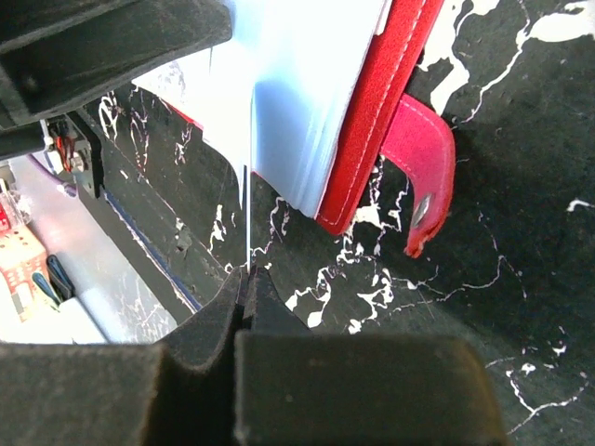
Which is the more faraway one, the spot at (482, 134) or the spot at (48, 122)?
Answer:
the spot at (48, 122)
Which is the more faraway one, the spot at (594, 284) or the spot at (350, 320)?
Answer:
the spot at (350, 320)
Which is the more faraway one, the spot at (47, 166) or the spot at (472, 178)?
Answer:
the spot at (47, 166)
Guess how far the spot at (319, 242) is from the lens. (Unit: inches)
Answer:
~7.1 in
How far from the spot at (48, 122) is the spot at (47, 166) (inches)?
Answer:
~5.4 in
